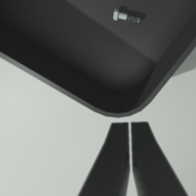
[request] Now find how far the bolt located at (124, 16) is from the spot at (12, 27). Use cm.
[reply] 12.9 cm
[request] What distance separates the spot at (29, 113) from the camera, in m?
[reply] 0.284 m
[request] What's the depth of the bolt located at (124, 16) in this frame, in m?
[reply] 0.195 m
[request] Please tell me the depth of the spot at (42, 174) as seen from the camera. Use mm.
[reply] 333 mm
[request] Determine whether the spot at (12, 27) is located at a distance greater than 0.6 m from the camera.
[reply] No
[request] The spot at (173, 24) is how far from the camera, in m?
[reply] 0.194 m
